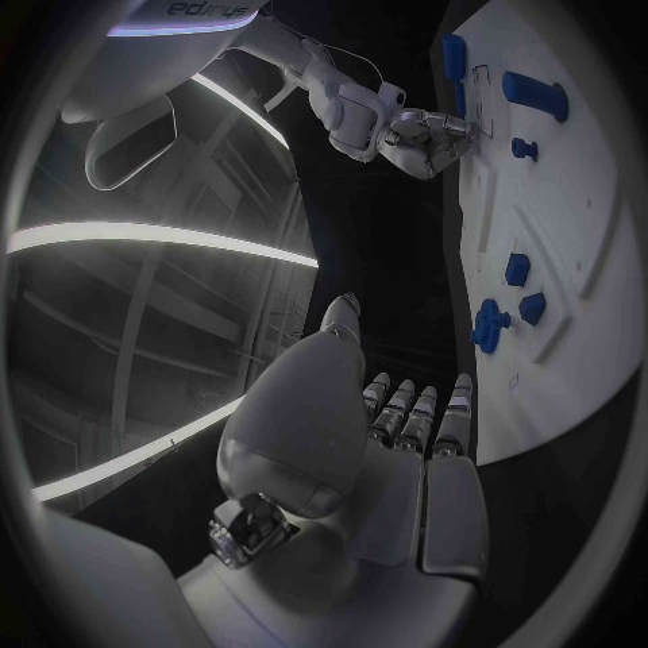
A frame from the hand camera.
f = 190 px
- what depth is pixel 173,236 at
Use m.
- 1.03 metres from the camera.
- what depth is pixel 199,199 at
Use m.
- 1.57 metres from the camera.
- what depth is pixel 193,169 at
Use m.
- 1.39 metres from the camera.
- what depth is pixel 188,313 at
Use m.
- 1.66 metres from the camera.
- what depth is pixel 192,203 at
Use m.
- 1.51 metres from the camera.
